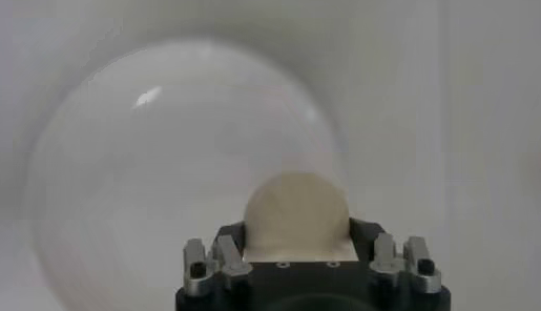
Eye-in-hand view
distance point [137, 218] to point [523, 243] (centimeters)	54.9
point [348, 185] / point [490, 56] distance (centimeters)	29.8
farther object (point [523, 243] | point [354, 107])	point [523, 243]
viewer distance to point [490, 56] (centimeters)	49.1
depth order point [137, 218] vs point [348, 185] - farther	point [348, 185]
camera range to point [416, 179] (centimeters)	46.4
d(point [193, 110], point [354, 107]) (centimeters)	19.9
